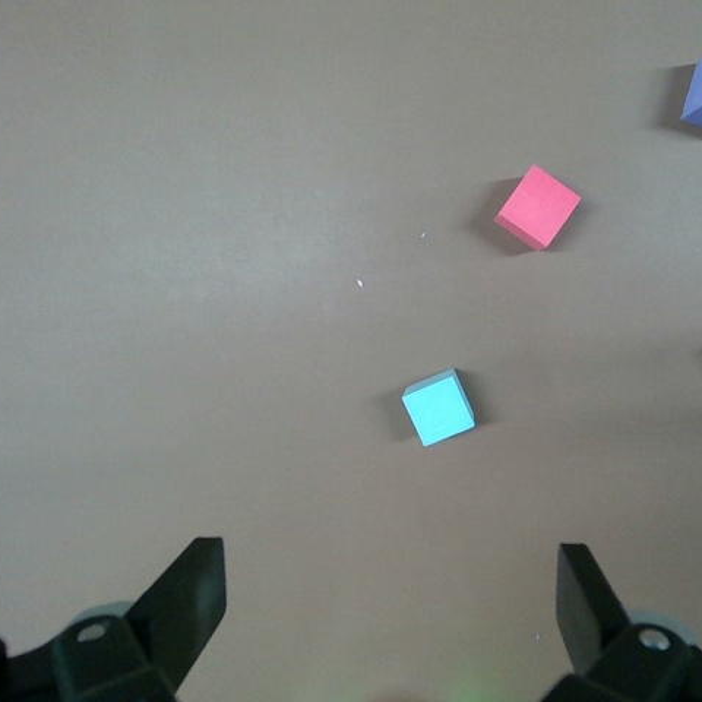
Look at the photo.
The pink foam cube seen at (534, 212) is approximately 6.1 cm in width.
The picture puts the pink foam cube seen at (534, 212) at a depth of 57.4 cm.
